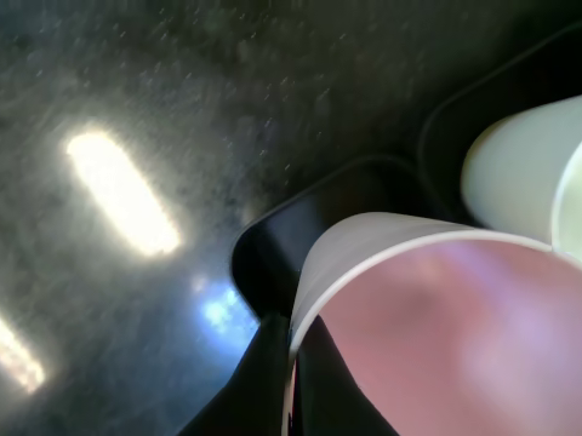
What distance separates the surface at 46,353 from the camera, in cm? It's about 20.5 centimetres away.
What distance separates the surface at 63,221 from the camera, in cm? It's about 19.0 centimetres away.
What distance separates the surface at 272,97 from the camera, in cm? It's about 18.7 centimetres away.
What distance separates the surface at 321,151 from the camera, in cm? It's about 19.4 centimetres away.
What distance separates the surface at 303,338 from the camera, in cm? It's about 8.1 centimetres away.
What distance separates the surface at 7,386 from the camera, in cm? It's about 20.8 centimetres away.
